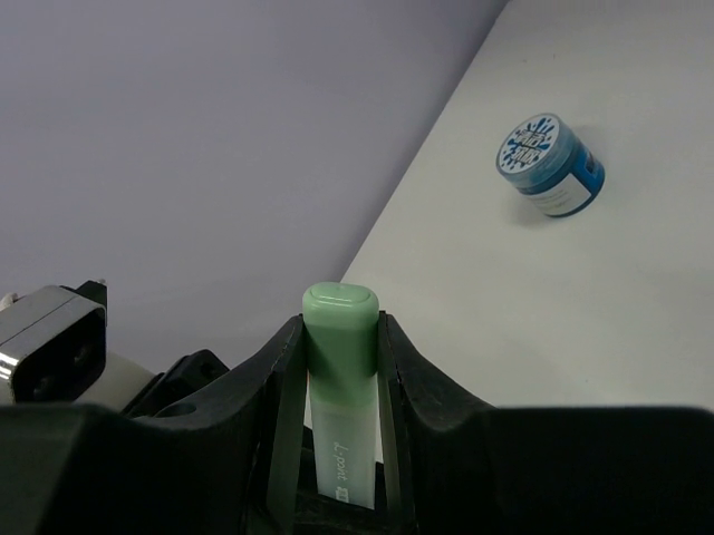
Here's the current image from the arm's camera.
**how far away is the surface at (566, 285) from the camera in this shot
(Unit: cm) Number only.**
36

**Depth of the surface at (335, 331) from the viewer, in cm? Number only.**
13

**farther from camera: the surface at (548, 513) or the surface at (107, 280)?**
surface at (107, 280)

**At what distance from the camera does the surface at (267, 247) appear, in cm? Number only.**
66

